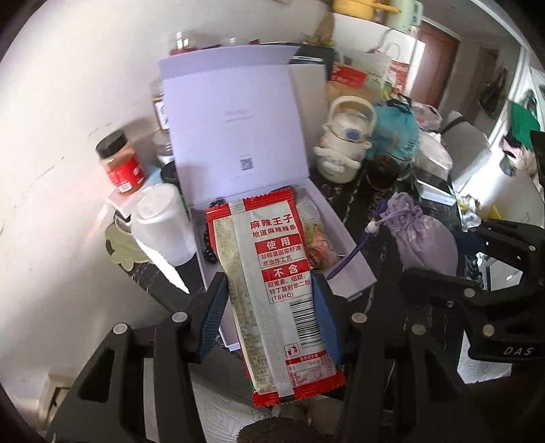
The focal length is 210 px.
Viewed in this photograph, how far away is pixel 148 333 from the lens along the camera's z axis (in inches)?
2.72

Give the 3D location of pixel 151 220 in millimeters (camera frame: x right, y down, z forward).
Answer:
(-145, 1, 228)

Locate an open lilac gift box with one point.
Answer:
[347,270]

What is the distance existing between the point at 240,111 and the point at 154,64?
0.700 ft

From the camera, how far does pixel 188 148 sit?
303 millimetres

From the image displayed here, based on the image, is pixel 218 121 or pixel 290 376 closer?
pixel 290 376

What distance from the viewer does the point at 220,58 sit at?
0.826ft

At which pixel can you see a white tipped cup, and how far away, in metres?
(160, 225), 0.238 metres

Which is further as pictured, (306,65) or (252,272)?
(306,65)

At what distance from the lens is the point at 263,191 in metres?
0.37

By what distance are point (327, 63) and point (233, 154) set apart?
34.9cm

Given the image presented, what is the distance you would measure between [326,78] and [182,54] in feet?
1.17

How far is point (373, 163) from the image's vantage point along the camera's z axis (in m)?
0.44

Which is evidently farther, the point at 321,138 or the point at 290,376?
the point at 321,138

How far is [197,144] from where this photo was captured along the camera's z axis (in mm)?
306

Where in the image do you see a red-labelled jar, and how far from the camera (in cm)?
(120, 164), 27.8 cm

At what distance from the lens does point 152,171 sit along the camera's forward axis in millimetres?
361

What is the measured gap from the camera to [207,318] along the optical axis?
3.23 inches

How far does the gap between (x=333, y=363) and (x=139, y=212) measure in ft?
0.85

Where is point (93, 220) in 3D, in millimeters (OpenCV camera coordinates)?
(-354, 1, 312)
